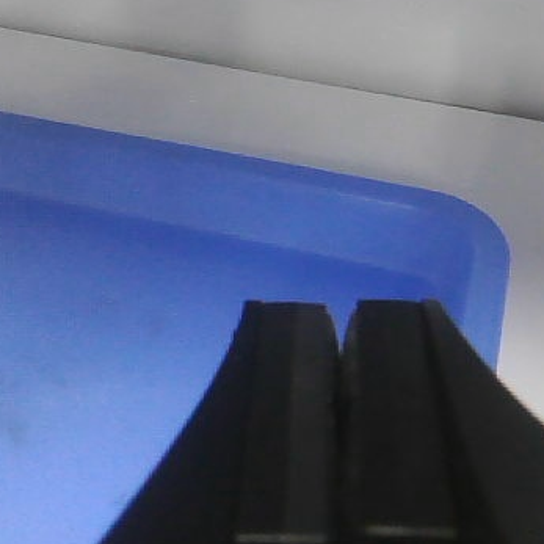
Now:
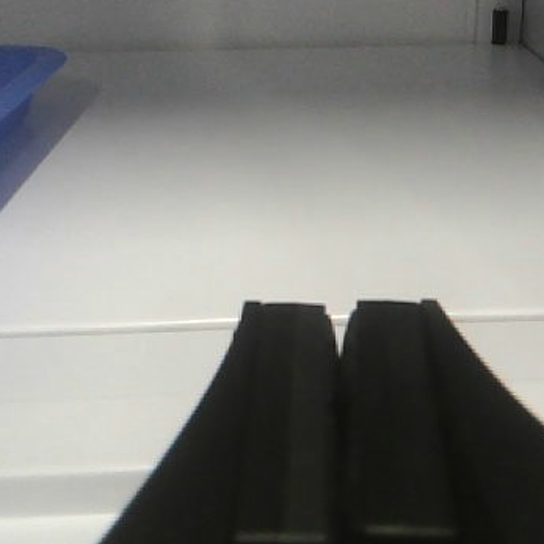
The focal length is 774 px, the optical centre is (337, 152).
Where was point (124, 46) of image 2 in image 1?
[516, 111]
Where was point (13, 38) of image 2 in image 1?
[394, 79]
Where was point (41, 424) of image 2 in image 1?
out of view
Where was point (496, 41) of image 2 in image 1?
out of view
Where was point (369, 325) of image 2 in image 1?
on the gripper
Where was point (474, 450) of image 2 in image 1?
on the gripper
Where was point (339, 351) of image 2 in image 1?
on the gripper
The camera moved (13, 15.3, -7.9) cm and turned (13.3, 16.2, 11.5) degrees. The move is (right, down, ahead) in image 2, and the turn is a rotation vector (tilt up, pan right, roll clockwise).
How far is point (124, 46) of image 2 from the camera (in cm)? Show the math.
In image 1: (516, 111)
Lens distortion: small
With the camera's turn undone = (516, 111) rotated by (-13.3, -16.2, -11.5) degrees = (302, 278)
Shift in y = 278 - 46 = 232 px
Pixels from centre = 278 - 152 = 126 px
Depth = (focal length × move down - pixels from centre × move ahead) / shift = (774 × 15.3 - 126 × (-7.9)) / 232 = (11842.2 - (-995.4)) / 232 = 12837.6 / 232 = 55.3 cm
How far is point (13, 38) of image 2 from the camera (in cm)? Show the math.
In image 1: (394, 79)
Lens distortion: small
With the camera's turn undone = (394, 79) rotated by (-13.3, -16.2, -11.5) degrees = (175, 272)
Shift in y = 272 - 38 = 234 px
Pixels from centre = 272 - 152 = 120 px
Depth = (focal length × move down - pixels from centre × move ahead) / shift = (774 × 15.3 - 120 × (-7.9)) / 234 = (11842.2 - (-948)) / 234 = 12790.2 / 234 = 54.7 cm
